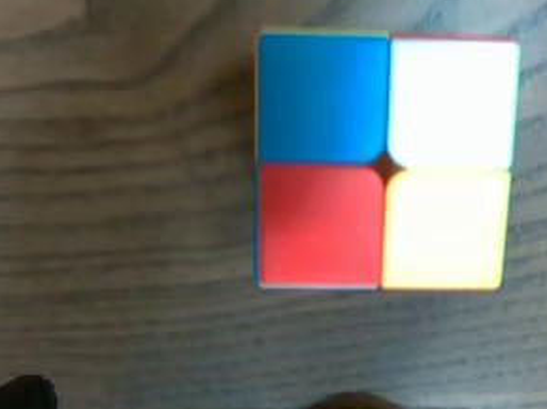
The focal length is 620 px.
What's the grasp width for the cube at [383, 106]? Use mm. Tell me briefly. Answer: Side to side, the width of the cube at [383, 106] is about 49mm.
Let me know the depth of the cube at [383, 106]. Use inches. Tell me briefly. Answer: The depth of the cube at [383, 106] is 4.5in.
